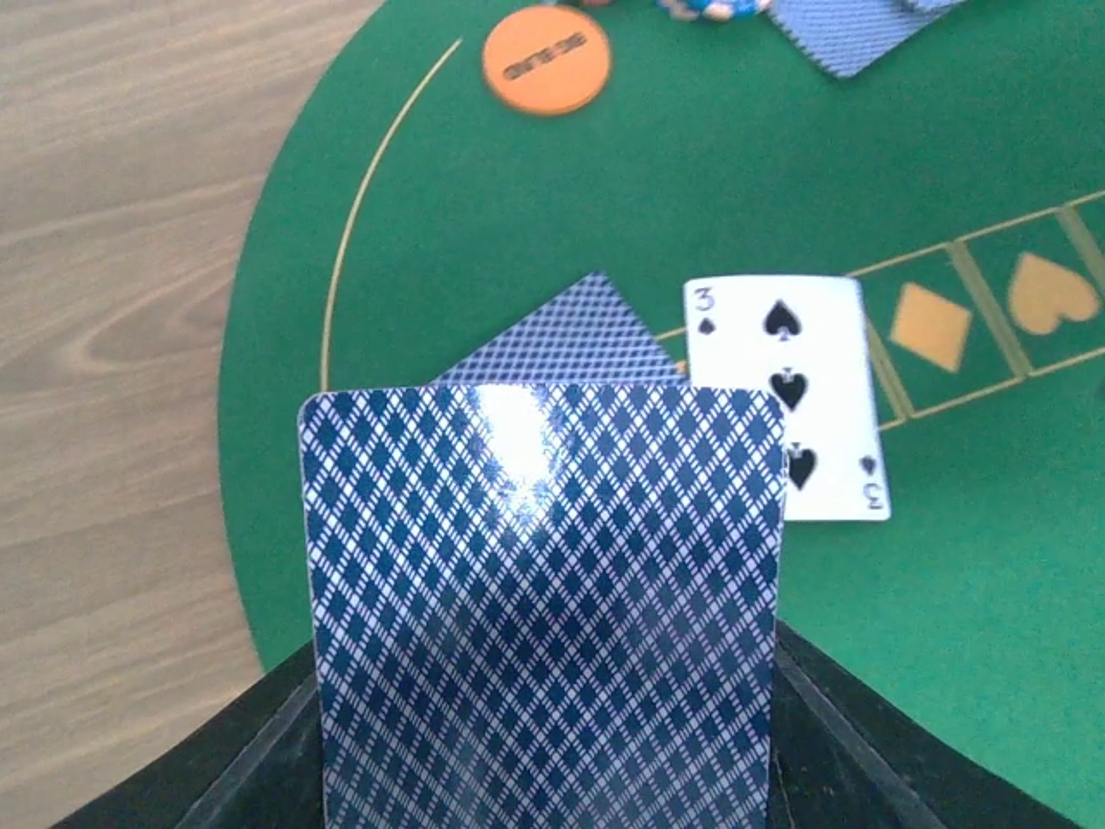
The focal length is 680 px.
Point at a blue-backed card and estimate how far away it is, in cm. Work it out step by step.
Location: (543, 562)
Opposite edges: (313, 606), (776, 606)
Size in pixels = 776 - 313 = 463 px
Actual size: about 5.4 cm
Distance = focal length * actual size / size in pixels = 680 * 5.4 / 463 = 7.9 cm
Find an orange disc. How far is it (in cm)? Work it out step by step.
Location: (546, 56)
Opposite edges: (484, 60), (610, 60)
Size in pixels = 610 - 484 = 126 px
Actual size: about 4.8 cm
Distance = focal length * actual size / size in pixels = 680 * 4.8 / 126 = 25.9 cm
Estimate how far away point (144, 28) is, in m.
0.269
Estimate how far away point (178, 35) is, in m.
0.269
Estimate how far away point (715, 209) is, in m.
0.246
